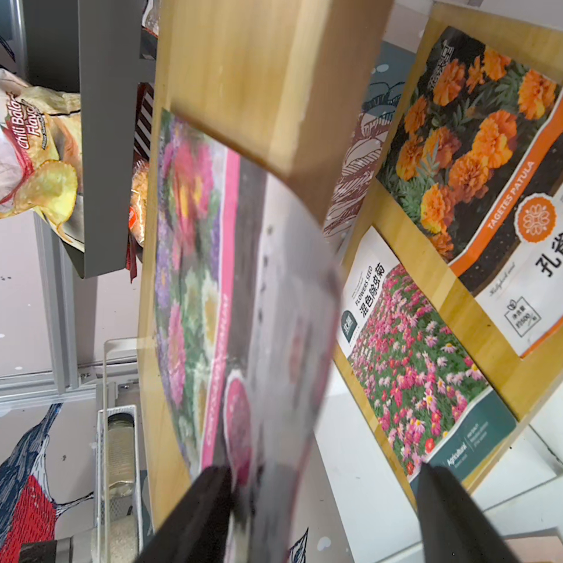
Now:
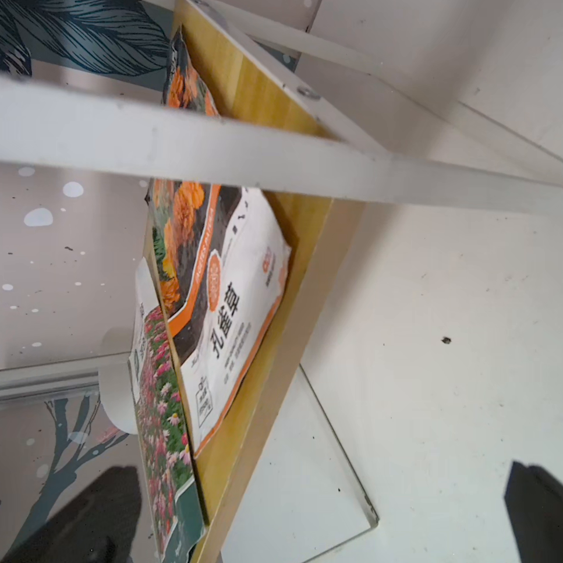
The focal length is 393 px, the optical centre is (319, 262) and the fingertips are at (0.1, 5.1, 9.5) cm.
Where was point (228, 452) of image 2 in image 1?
[558, 353]
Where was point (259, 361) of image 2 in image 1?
out of view
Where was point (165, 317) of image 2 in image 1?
[417, 269]
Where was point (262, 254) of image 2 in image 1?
out of view
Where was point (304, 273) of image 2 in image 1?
out of view
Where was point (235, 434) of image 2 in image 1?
out of view
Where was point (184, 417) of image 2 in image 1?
[461, 345]
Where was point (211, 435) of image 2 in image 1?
[544, 339]
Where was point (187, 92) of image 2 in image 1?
[475, 80]
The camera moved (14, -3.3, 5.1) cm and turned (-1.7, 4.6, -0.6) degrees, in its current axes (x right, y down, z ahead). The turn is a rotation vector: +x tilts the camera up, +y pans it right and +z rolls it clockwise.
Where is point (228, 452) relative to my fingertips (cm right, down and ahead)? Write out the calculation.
Match in image 1: (558, 353)
Lens distortion: small
Without the rotation = (558, 353) rotated by (1.7, -4.6, 0.6) degrees = (515, 339)
Parallax in x = 515 - 228 = 287 px
Pixels from centre = 515 - 319 = 196 px
Depth = (focal length * move right - pixels from centre * move ahead) / parallax = (393 * 14 - 196 * 5.1) / 287 = (5502 - 999.6) / 287 = 4502.4 / 287 = 15.7 cm
Right of the camera ~ -3.7 cm
Down from the camera ~ 7.1 cm
From the fingertips = (right, down, depth) - fingertips = (-3.7, 7.1, 15.7) - (0.1, 5.1, 9.5) = (-3.8, 2.0, 6.2) cm
Between the fingers? no
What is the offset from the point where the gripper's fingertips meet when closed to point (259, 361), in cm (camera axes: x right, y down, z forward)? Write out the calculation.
Match in image 1: out of view, so can't triangulate
Depth ~ 13.1 cm
Right of the camera ~ -2.0 cm
Down from the camera ~ 3.1 cm
From the fingertips = (right, down, depth) - fingertips = (-2.0, 3.1, 13.1) - (0.1, 5.1, 9.5) = (-2.1, -2.0, 3.6) cm
Between the fingers? no
